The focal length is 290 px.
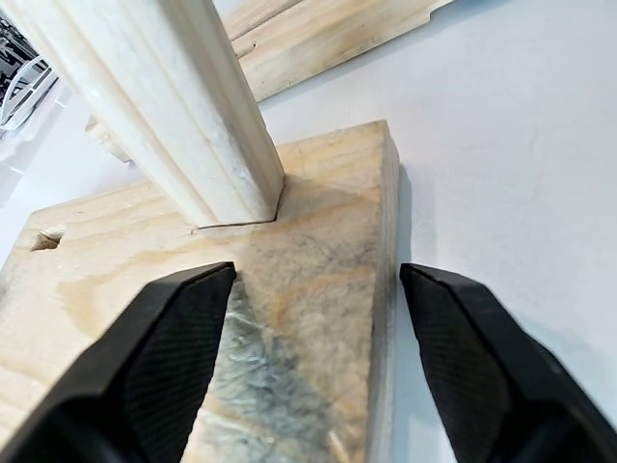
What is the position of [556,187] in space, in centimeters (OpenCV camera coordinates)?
(8.5, -2.3, 10.3)

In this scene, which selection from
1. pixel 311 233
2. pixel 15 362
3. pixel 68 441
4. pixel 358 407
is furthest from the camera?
pixel 15 362

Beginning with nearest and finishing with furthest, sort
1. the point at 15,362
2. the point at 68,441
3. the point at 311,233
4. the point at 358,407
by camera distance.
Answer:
the point at 68,441 < the point at 358,407 < the point at 311,233 < the point at 15,362

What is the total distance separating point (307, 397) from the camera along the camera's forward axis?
0.247 ft

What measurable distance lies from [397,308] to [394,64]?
146mm

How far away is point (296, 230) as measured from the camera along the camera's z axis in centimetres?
9.9

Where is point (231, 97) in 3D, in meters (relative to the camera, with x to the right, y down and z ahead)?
(-0.024, -0.044, 0.084)

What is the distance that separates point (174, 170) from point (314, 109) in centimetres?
11.8

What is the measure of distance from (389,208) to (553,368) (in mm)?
66

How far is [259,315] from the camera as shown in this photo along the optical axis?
0.092 meters

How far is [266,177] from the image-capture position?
0.100 metres

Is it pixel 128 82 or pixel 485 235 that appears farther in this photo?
pixel 485 235

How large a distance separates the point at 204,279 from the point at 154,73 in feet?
0.175

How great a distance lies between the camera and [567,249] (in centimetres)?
9.4

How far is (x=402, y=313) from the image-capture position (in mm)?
98

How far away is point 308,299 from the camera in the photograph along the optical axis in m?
0.087

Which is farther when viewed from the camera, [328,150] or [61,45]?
[328,150]

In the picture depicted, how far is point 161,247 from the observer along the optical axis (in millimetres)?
125

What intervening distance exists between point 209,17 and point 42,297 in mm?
152

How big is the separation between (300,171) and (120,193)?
10.5cm

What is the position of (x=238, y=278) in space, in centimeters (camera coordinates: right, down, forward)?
(-2.6, 0.9, 10.1)

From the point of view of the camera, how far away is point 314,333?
8.2 centimetres
